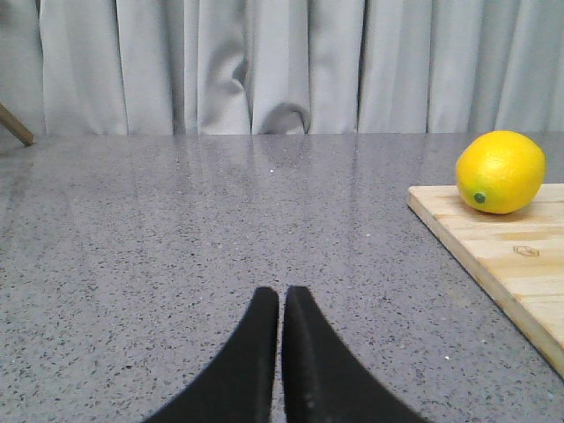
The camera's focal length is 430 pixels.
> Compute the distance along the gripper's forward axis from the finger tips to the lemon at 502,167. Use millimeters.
231
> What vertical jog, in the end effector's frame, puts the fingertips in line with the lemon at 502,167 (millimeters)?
30 down
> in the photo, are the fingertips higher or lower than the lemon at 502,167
lower
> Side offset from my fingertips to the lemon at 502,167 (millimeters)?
177 to the right
